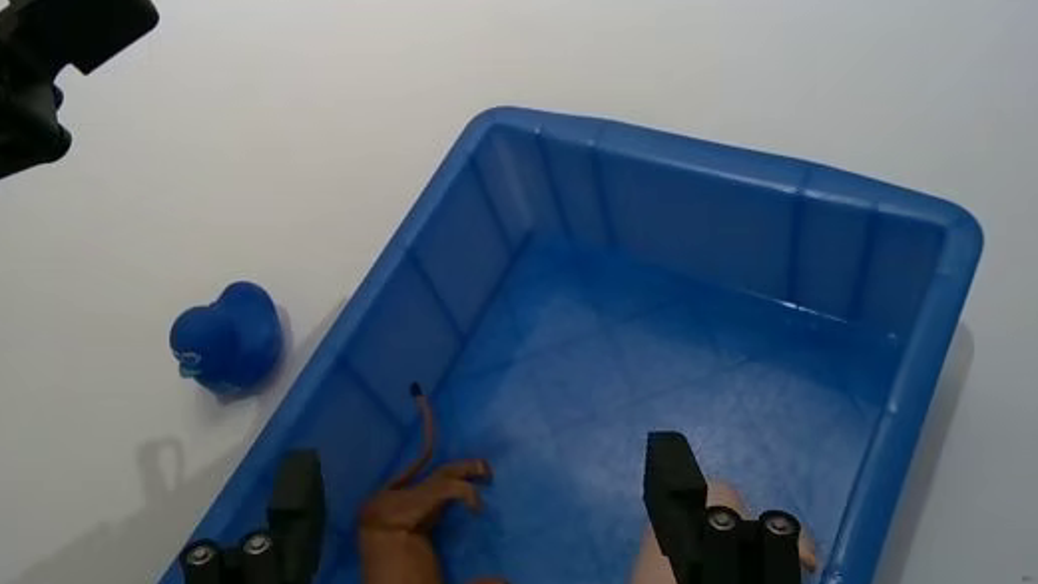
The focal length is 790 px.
Looking at the picture, what's the actual width of the small blue toy duck? Answer in a sentence.
It's about 47 mm across.
